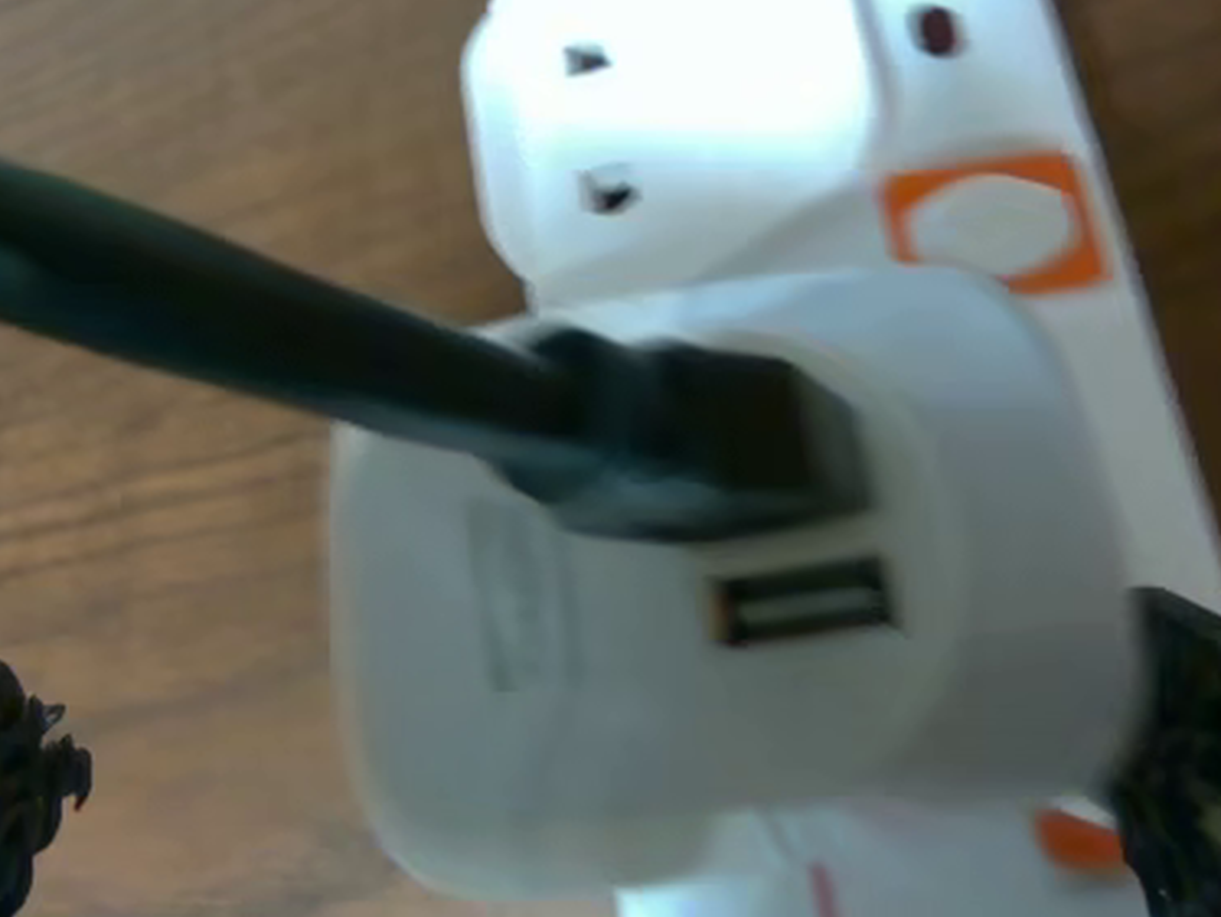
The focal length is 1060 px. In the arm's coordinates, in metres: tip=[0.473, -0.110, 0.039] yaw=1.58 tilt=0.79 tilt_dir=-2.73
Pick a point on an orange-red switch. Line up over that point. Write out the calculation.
Orange-red switch: pixel (994, 217)
Where the gripper would land: (526, 722)
Gap right in the image ≈ 0.044 m
Gap up in the image ≈ 0.051 m
Image right, in the arm's axes = (cos(yaw), sin(yaw)) = (cos(1.58), sin(1.58)) = (-0.009, 1.000)
Image up, in the arm's axes = (-sin(yaw), cos(yaw)) = (-1.000, -0.009)
Move = gap right × image right + gap up × image up = 0.044 × (-0.009, 1.000) + 0.051 × (-1.000, -0.009) = (-0.051, 0.044) m
Goal = tip + move = (0.473, -0.110) + (-0.051, 0.044) = (0.422, -0.066) m
Length of the move = √((-0.051)² + 0.044²) = 0.067 m
Lined up to begin with (within 0.02 m)? 0.067 ≥ 0.02, so no
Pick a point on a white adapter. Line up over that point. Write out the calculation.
White adapter: pixel (634, 618)
Where the gripper would land: (526, 722)
Gap right in the image ≈ 0.014 m
Gap up in the image ≈ 0.009 m
Image right, in the arm's axes = (cos(yaw), sin(yaw)) = (cos(1.58), sin(1.58)) = (-0.009, 1.000)
Image up, in the arm's axes = (-sin(yaw), cos(yaw)) = (-1.000, -0.009)
Move = gap right × image right + gap up × image up = 0.014 × (-0.009, 1.000) + 0.009 × (-1.000, -0.009) = (-0.009, 0.014) m
Goal = tip + move = (0.473, -0.110) + (-0.009, 0.014) = (0.464, -0.096) m
Length of the move = √((-0.009)² + 0.014²) = 0.017 m
Lined up to begin with (within 0.02 m)? 0.017 < 0.02, so yes
